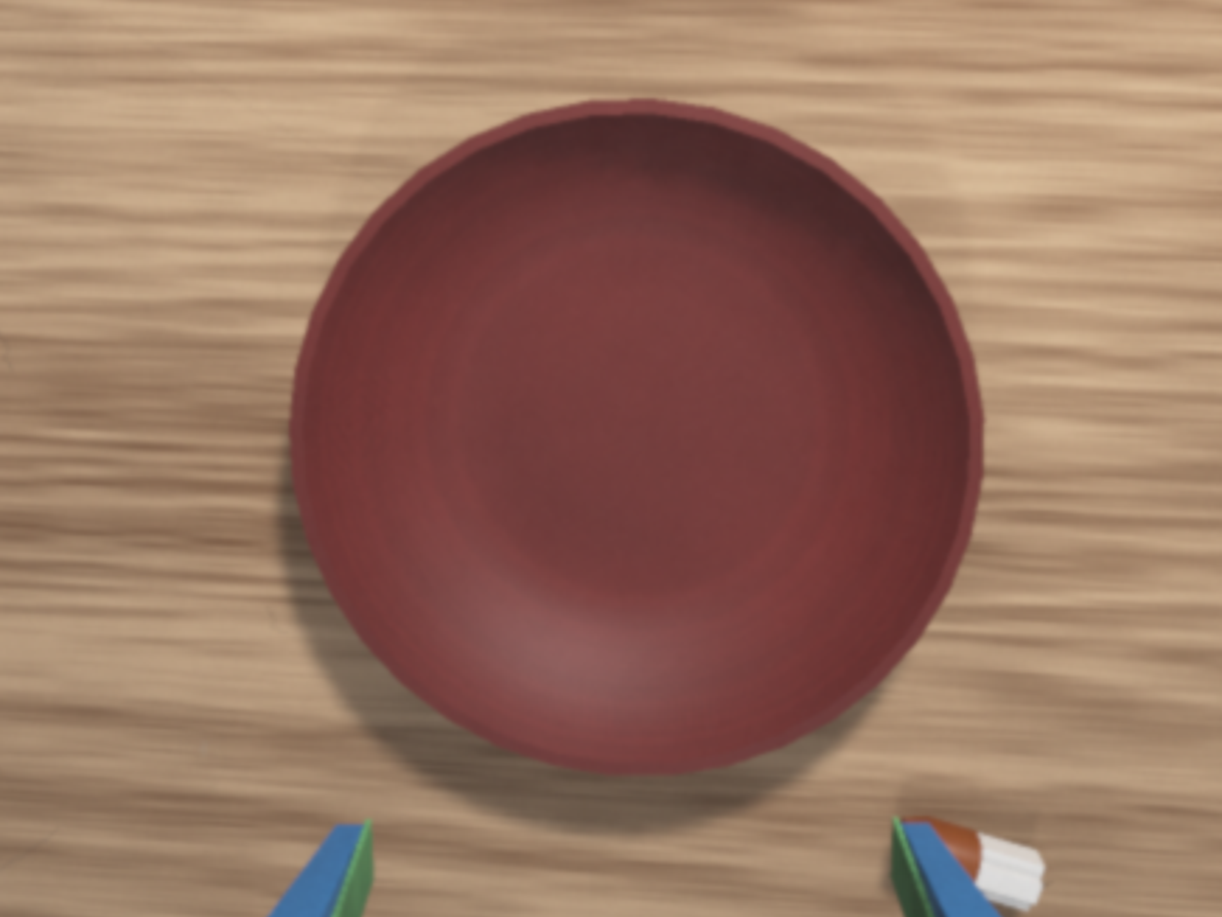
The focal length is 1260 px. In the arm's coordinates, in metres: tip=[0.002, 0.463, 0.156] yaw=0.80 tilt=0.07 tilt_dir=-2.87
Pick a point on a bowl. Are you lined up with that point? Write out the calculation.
Bowl: pixel (637, 436)
Spot straight below the gripper: (664, 493)
Error right in the picture: about -0.005 m
Error up in the picture: about 0.014 m
Picture right, in the arm's axes = (cos(yaw), sin(yaw)) = (cos(0.80), sin(0.80)) = (0.697, 0.717)
Picture up, in the arm's axes = (-sin(yaw), cos(yaw)) = (-0.717, 0.697)
Move = error right * picture right + error up * picture up = -0.005 * (0.697, 0.717) + 0.014 * (-0.717, 0.697) = (-0.014, 0.006) m
Target = tip + move = (0.002, 0.463) + (-0.014, 0.006) = (-0.012, 0.469) m
Distance to move = sqrt((-0.014)^2 + 0.006^2) = 0.015 m
Lined up (within 0.02 m)? 0.015 < 0.02, so yes
